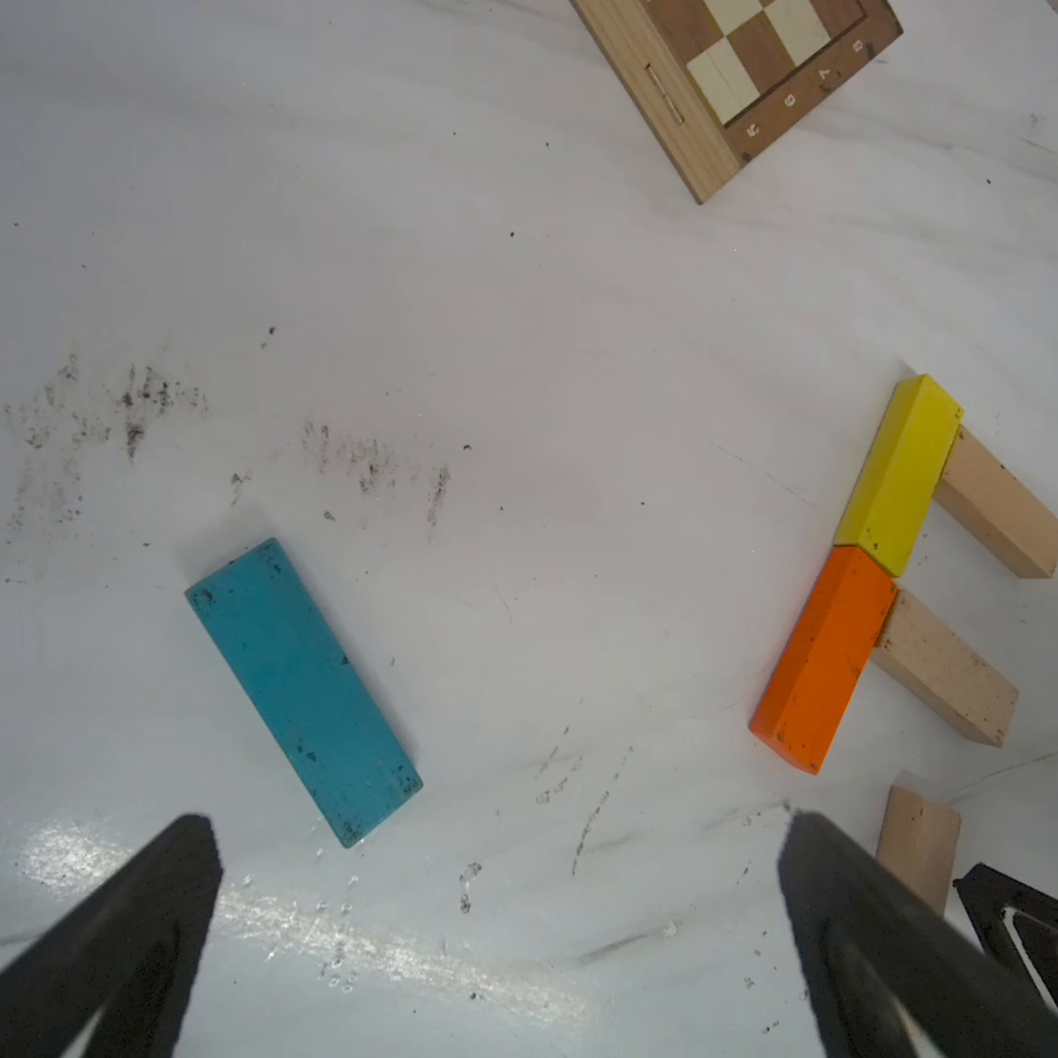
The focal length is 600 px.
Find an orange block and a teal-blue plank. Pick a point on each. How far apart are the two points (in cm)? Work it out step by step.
Orange block: at (854, 592), depth ≈ 25.6 cm
Teal-blue plank: at (255, 607), depth ≈ 18.0 cm
Difference in the image plane ≈ 22.7 cm
Depth difference = 25.6 − 18.0 = 7.6 cm
Straight-line distance = √(difference in the image plane² + depth difference²) = √(22.7² + 7.6²) = 23.9 cm
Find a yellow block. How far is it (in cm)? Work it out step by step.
Location: (890, 504)
Edge pixels: (869, 554), (937, 384)
Size in pixels = √((937 − 869)² + (554 − 384)²) = 183 px
Actual size ≈ 8.8 cm
Depth = focal length × actual size ÷ size in pixels = 600 × 8.8 ÷ 183 = 28.9 cm
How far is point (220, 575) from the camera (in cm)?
17.7
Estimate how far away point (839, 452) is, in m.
0.278
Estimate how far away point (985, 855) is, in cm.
29.0
